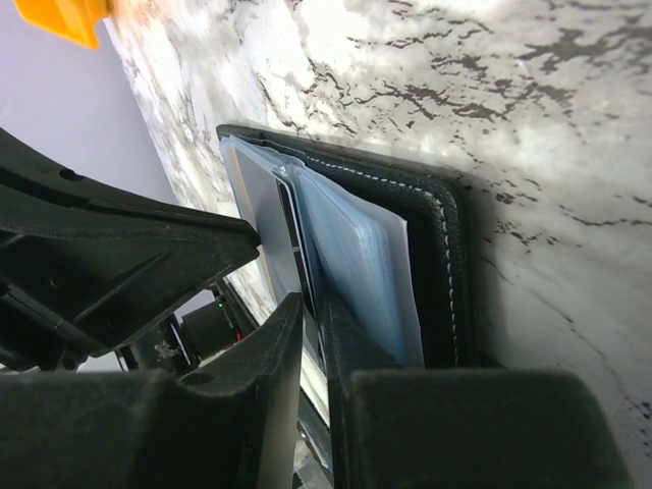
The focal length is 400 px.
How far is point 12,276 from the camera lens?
14.7 centimetres

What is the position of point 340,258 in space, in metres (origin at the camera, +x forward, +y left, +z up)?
(0.108, -0.003, -0.003)

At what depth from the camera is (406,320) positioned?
0.299 feet

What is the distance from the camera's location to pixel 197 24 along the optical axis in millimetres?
170

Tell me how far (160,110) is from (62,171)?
0.806 feet

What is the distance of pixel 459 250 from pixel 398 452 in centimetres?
5.1

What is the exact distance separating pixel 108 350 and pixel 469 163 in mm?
175

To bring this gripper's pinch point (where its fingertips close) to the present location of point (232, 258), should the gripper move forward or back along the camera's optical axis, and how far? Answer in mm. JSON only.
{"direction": "forward", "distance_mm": 28}

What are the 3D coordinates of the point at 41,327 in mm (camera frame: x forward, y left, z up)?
(167, 122, -34)

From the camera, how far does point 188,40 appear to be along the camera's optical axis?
191 millimetres

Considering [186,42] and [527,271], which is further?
[186,42]

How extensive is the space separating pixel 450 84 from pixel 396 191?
26 mm

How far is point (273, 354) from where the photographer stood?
86 millimetres

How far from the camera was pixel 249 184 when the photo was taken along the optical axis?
0.166 metres

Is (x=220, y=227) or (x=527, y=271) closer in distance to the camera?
(x=527, y=271)

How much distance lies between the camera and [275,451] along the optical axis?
7.0cm

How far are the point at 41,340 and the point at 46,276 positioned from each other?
30 millimetres

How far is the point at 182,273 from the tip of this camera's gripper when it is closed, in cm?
6.4

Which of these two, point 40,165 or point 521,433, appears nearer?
point 521,433

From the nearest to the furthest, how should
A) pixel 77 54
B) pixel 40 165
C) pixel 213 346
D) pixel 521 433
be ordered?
pixel 521 433
pixel 40 165
pixel 213 346
pixel 77 54

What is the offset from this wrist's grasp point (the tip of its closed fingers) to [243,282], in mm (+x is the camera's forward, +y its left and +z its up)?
(224, 73, -14)

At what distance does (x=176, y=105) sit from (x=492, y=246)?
0.932 feet

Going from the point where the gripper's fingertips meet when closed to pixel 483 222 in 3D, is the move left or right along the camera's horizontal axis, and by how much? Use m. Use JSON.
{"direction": "right", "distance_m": 0.034}

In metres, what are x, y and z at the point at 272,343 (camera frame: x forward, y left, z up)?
(0.093, 0.013, -0.023)

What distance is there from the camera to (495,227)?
69mm

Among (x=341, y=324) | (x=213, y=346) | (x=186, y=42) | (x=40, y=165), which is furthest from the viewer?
(x=213, y=346)

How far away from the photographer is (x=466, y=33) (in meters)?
0.058
